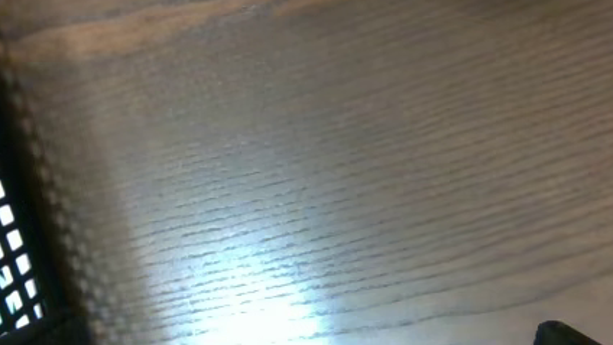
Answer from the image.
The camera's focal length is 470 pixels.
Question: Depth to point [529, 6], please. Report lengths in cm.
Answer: 20.5 cm

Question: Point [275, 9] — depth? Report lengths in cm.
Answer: 21.2 cm

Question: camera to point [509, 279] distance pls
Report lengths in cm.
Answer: 23.2 cm

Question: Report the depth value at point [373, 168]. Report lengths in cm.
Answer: 22.5 cm

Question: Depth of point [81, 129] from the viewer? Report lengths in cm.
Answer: 22.9 cm

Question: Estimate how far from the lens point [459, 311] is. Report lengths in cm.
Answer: 23.7 cm

